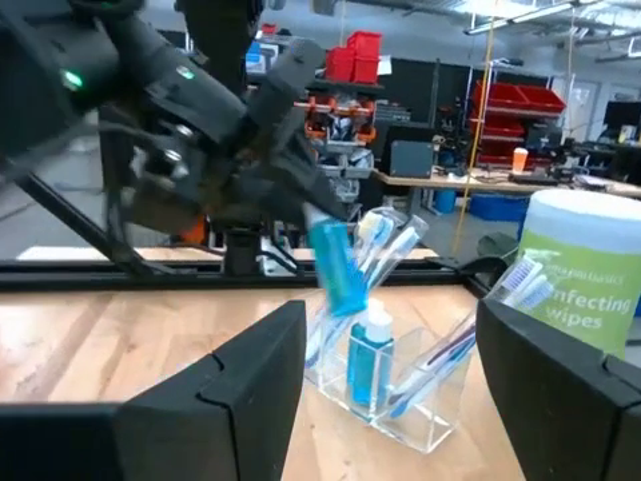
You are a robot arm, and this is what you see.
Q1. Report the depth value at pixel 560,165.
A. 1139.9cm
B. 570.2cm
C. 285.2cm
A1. C

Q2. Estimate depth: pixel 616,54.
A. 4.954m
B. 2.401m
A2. A

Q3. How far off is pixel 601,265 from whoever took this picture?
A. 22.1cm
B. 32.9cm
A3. B

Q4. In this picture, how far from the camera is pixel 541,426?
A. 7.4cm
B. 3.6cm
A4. A

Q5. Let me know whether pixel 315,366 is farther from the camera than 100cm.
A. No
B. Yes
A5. A

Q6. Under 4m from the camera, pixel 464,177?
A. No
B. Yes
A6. B

